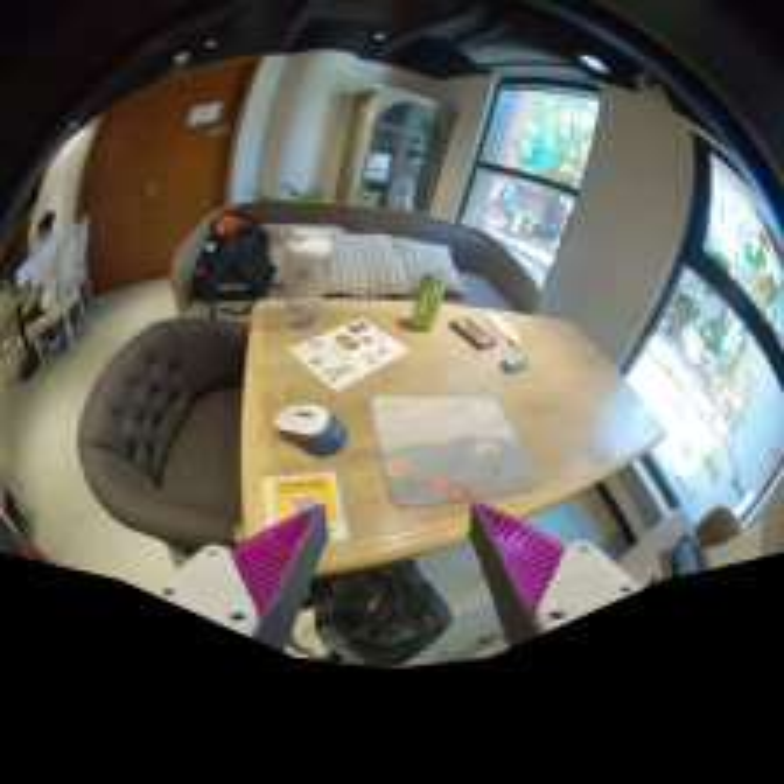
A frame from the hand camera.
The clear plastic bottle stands 20.7 cm high.
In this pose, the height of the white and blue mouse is 4.0 cm.
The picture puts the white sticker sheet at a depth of 61.7 cm.
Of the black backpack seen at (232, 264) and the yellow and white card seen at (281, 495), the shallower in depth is the yellow and white card.
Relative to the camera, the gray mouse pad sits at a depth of 48.3 cm.
